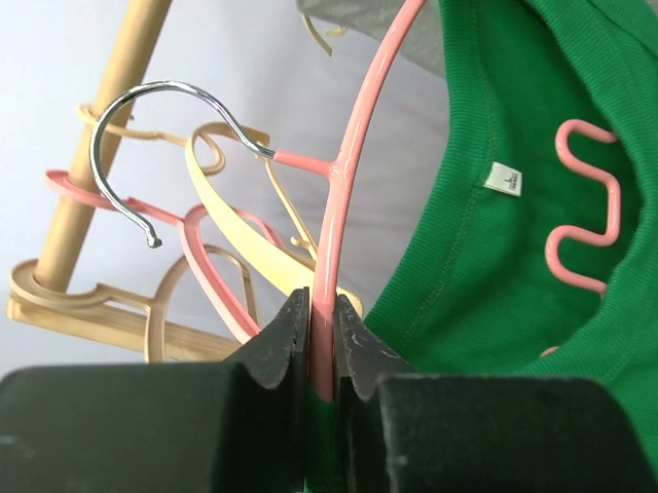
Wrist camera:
the point at (497, 271) depth from viewpoint (millimetres) = 165
measured distance the point at (441, 258) to the point at (596, 84) (millimetres) = 111
real distance the point at (629, 37) to the point at (377, 176) (millimetres) = 534
the point at (190, 106) z-depth (millimetres) = 517
the point at (629, 37) z distance from camera (millimetres) = 172
camera depth of the point at (377, 176) (millimetres) = 703
nearest pick (the point at (441, 258), the point at (264, 184)) = point at (441, 258)
